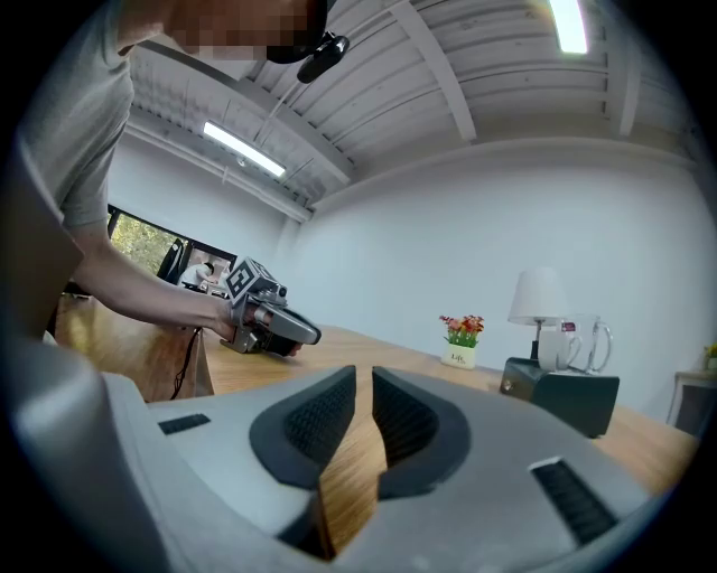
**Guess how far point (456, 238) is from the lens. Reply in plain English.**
In this image, the depth of point (456, 238) is roughly 1.29 metres.

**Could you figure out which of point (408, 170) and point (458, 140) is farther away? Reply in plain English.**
When point (408, 170) and point (458, 140) are compared by camera distance, the farther is point (408, 170).

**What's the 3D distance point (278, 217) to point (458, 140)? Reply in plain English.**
From point (278, 217) to point (458, 140) it is 3.55 metres.

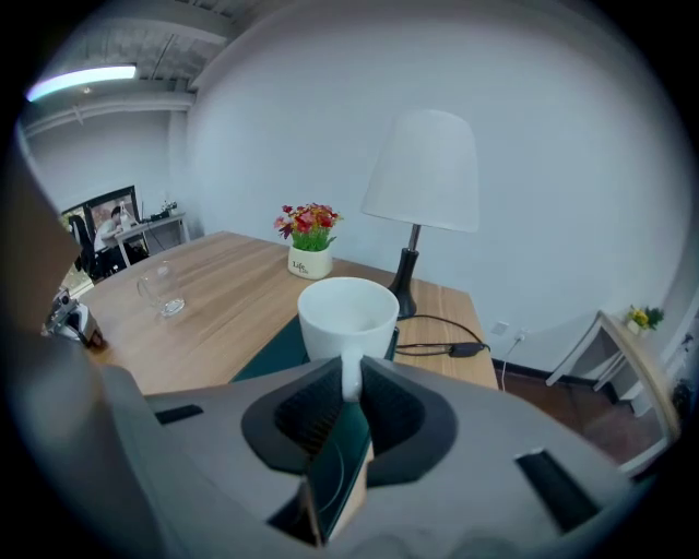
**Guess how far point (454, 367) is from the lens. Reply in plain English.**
In this image, the depth of point (454, 367) is roughly 0.23 metres.

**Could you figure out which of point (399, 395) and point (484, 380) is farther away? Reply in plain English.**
When point (399, 395) and point (484, 380) are compared by camera distance, the farther is point (484, 380).

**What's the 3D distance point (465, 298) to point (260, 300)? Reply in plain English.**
From point (465, 298) to point (260, 300) it is 0.55 metres.

